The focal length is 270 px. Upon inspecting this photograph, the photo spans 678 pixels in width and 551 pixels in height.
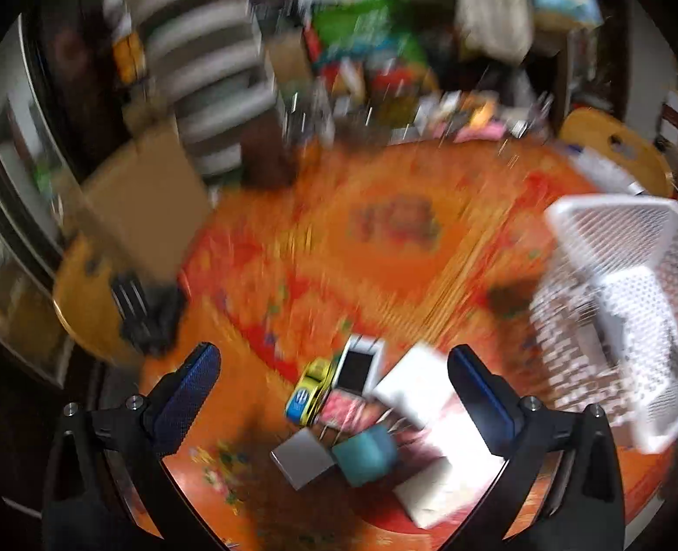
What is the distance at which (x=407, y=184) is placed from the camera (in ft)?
1.478

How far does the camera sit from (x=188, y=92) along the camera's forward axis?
411 mm

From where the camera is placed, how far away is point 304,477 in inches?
7.07

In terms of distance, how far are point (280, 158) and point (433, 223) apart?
301 millimetres

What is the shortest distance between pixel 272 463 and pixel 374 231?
1.084 feet

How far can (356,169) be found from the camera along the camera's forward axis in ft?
1.683

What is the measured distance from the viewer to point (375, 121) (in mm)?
545

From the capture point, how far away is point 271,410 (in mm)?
256

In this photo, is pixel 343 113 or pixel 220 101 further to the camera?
pixel 343 113

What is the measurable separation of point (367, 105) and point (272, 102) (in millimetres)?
221

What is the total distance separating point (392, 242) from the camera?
0.371 m

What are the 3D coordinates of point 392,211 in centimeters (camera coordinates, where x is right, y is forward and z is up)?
(8.5, 41.2, 10.1)

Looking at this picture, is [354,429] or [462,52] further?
[462,52]

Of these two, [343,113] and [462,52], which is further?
[462,52]

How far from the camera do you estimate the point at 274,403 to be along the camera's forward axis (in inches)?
10.23

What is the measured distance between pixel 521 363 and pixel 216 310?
394mm

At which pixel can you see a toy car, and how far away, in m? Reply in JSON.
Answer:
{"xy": [311, 391], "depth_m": 0.233}

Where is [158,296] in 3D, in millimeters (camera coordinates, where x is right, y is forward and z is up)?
(-277, 344, -34)
